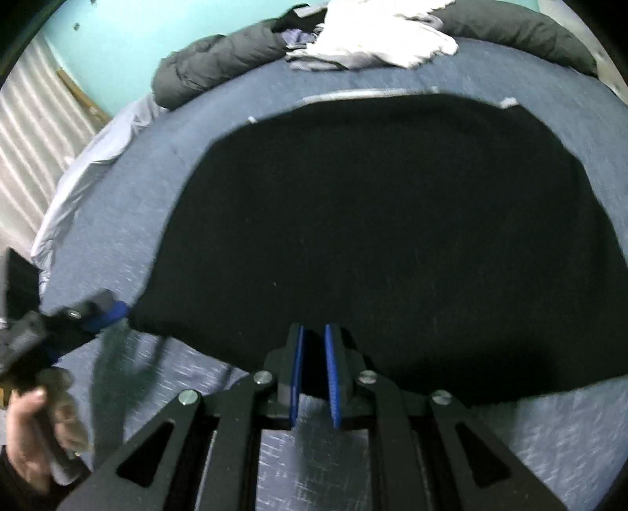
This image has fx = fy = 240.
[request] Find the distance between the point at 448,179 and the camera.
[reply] Around 15 cm.
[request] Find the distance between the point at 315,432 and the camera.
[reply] Around 12 cm.
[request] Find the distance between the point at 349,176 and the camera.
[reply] Around 17 cm.
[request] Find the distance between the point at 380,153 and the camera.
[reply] Around 17 cm.
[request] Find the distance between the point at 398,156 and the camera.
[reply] Around 17 cm.
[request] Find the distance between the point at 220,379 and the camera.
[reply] Around 15 cm.
